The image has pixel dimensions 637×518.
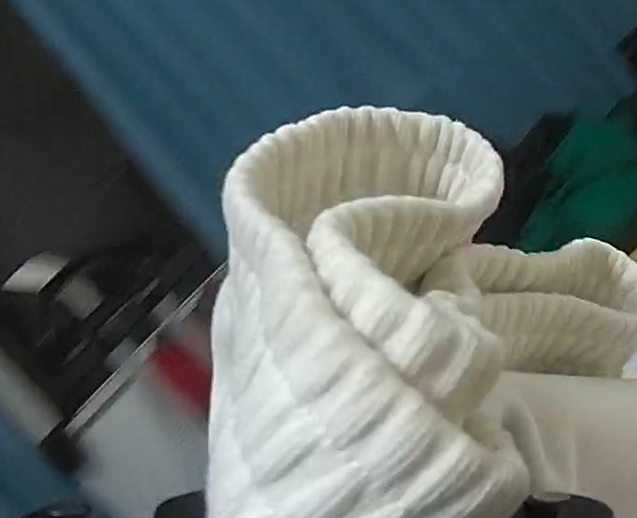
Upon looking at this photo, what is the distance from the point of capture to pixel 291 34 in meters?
1.616

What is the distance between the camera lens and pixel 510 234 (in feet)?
4.265

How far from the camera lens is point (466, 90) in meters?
1.618

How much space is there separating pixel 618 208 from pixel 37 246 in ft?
5.201

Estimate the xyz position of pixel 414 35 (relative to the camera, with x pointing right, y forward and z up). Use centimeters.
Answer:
(22.2, 159.9, 54.0)

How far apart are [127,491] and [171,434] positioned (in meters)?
0.261

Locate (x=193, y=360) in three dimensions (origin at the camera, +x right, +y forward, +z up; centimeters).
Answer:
(-26.1, 141.6, -20.6)

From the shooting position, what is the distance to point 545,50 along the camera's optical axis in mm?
1571

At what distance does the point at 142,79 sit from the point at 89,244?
53.4 centimetres

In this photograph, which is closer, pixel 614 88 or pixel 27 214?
pixel 614 88

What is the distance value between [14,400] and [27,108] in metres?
0.855

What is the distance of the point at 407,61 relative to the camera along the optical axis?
1615mm

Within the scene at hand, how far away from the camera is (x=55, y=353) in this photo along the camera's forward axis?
6.570 ft

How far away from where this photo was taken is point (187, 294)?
1.482 m

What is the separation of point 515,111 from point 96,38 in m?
1.047

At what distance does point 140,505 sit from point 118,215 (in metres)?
0.859

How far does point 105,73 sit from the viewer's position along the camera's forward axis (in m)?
1.626

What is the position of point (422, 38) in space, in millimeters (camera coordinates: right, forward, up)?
(240, 1599, 531)

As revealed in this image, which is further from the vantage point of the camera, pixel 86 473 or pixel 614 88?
pixel 86 473

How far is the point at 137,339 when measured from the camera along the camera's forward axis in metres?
1.273
